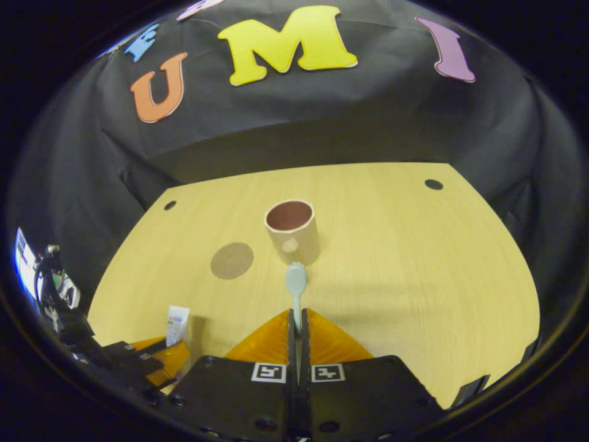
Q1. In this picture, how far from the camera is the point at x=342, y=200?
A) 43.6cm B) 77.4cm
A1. A

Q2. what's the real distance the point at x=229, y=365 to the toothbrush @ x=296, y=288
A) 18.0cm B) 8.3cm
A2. B

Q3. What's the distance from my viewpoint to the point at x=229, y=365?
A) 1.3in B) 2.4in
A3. B

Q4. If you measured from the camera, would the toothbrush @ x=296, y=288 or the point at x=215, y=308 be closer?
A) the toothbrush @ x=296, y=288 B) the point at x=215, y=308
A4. A

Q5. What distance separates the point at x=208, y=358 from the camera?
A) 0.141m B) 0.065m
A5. B

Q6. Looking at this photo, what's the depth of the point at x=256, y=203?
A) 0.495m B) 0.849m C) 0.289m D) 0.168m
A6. A

